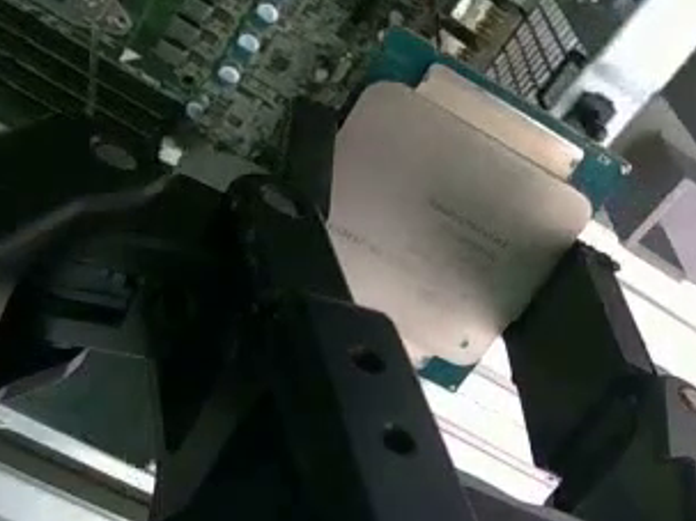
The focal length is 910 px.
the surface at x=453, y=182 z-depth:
142 mm.
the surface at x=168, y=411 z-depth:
106 mm.
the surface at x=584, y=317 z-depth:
137 mm.
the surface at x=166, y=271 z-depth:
106 mm.
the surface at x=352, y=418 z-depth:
77 mm.
